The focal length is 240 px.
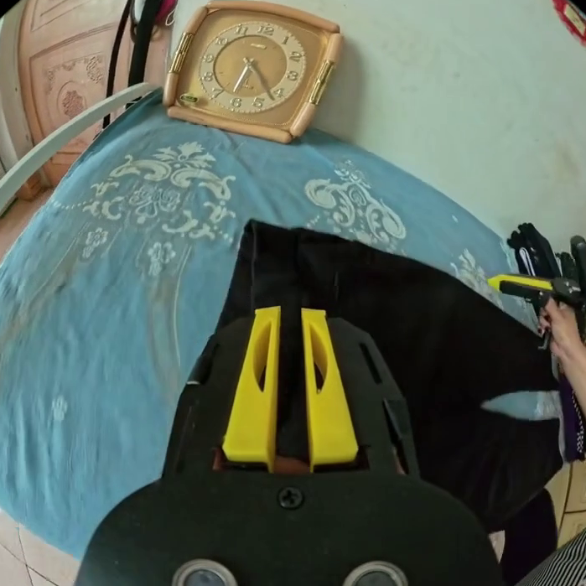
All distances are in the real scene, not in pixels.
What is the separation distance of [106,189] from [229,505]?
1.657ft

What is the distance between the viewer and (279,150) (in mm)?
533

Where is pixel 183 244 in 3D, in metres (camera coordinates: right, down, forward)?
(-0.162, -0.075, 0.325)

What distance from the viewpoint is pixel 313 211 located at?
1.470ft

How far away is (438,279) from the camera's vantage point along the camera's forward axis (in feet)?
1.478

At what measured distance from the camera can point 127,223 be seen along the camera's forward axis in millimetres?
313

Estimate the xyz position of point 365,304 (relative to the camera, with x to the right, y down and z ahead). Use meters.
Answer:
(0.113, 0.017, 0.353)

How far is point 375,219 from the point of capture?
1.657 feet

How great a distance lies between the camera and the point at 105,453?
0.162 m

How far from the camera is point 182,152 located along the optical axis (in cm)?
43.5

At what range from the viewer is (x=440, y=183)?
733 millimetres

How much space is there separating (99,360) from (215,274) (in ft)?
0.617

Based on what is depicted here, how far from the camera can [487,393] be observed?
361 millimetres

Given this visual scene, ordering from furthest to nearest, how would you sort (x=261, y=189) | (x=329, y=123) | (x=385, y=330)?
(x=329, y=123) > (x=261, y=189) > (x=385, y=330)

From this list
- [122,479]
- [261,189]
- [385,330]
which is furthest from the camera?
[261,189]

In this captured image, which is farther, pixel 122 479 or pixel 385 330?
pixel 385 330

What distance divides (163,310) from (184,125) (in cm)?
52.8

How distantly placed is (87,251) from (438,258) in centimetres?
71.0

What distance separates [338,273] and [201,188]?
0.290 metres

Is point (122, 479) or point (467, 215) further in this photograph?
point (467, 215)

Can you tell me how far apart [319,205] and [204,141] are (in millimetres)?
319

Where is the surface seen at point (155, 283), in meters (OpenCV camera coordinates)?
(-0.182, -0.016, 0.282)

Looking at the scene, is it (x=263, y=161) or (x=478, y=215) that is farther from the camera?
(x=478, y=215)
